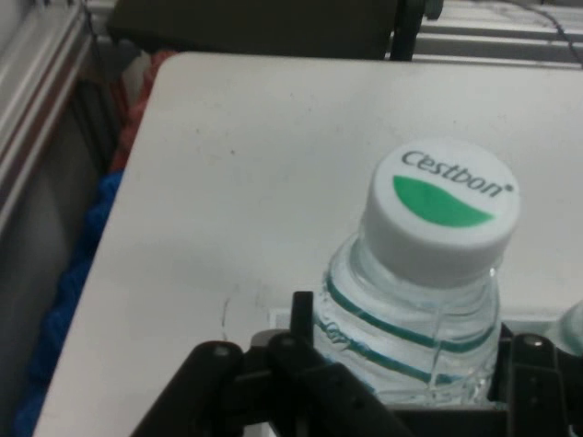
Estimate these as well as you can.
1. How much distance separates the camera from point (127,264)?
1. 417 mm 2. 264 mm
1. 417 mm
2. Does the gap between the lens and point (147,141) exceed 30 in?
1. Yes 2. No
2. No
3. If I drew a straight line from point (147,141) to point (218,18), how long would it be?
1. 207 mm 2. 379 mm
1. 207 mm
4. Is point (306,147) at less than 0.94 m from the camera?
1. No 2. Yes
2. Yes
